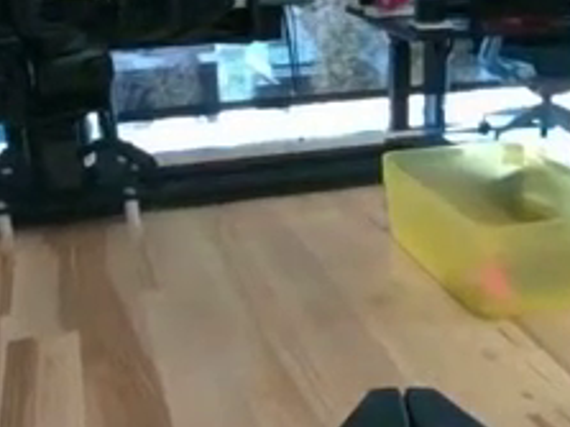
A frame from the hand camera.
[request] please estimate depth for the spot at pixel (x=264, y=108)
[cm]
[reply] 368.3 centimeters
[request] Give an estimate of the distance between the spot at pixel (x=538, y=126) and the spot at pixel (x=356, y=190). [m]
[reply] 3.327 meters
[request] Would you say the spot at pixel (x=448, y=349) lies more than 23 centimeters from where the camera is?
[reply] Yes
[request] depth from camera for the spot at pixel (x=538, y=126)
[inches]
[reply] 153.7 inches
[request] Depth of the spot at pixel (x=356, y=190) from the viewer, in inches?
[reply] 31.5 inches
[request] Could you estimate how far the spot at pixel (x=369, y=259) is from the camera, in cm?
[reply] 63.8 centimeters
